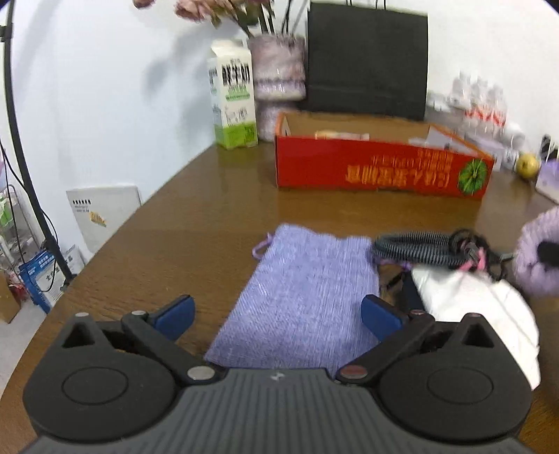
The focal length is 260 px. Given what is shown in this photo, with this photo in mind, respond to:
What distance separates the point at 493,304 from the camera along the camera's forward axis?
0.112m

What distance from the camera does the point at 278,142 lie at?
0.294 m

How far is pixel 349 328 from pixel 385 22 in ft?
1.837

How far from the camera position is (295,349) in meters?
0.137

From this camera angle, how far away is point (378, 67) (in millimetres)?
426

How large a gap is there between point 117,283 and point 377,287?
213 millimetres

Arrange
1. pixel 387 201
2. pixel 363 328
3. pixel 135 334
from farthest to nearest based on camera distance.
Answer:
1. pixel 387 201
2. pixel 363 328
3. pixel 135 334

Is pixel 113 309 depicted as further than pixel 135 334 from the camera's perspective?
Yes

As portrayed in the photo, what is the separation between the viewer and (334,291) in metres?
0.173

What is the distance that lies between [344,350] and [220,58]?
502 mm

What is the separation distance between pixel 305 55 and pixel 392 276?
480mm

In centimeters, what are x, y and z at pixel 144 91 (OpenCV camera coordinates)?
(-38.7, -40.9, 60.2)

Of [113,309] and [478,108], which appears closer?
[113,309]

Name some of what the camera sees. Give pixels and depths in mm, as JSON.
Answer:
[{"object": "purple pouch", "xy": [300, 297], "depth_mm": 170}]

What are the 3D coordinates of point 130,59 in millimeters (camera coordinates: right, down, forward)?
(-434, -508, 543)

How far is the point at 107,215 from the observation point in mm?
860

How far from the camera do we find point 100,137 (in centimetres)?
69.0

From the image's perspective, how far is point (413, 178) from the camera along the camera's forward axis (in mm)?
309
